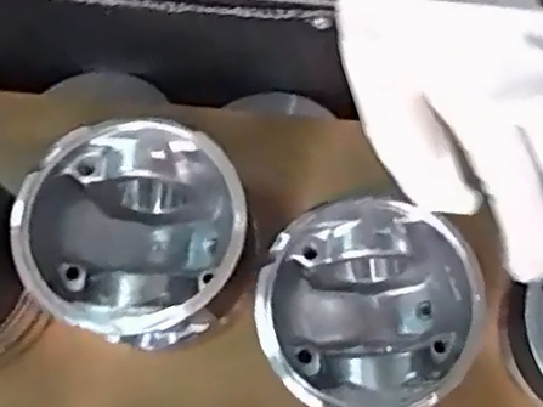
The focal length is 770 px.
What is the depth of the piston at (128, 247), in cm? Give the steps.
Edge pixels: (10, 233), (248, 233)
Actual size: about 12.8 cm
Size in pixels = 248 - 10 = 238 px
Depth = focal length * actual size / size in pixels = 770 * 12.8 / 238 = 41.4 cm
